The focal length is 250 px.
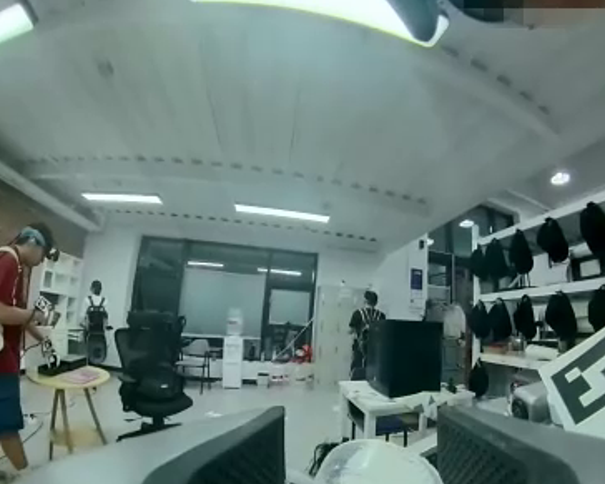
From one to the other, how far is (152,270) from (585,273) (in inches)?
231.63

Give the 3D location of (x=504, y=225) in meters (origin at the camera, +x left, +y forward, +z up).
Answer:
(-5.768, 5.887, 0.722)

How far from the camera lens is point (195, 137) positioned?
2566 mm

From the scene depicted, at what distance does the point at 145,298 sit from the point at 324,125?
440.9cm

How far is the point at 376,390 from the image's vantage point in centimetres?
139.4

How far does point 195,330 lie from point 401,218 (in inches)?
159.54

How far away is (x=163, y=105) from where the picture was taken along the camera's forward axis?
2.131 meters

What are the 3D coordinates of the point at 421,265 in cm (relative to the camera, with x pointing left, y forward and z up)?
(-255.6, 501.6, -45.3)

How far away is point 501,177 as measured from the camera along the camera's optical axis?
87.60 inches

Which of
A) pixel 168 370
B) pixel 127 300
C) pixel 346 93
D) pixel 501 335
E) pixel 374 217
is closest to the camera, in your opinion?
pixel 501 335

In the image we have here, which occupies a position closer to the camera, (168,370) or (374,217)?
(168,370)

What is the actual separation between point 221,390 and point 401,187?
12.793 feet

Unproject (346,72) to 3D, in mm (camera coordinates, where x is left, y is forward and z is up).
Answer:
(-256, 1654, 1213)

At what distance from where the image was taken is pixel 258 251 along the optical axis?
195.53 inches

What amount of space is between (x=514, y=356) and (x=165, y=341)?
290.3 cm

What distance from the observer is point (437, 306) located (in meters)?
4.681

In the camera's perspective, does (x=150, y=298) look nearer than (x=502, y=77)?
No

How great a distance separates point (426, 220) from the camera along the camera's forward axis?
354.0 cm

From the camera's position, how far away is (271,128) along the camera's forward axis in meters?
2.366

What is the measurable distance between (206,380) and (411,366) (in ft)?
12.375

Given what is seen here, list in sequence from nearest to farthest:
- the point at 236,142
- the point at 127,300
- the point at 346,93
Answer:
the point at 346,93 → the point at 236,142 → the point at 127,300

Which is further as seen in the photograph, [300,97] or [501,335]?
[300,97]

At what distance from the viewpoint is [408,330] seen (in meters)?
1.352
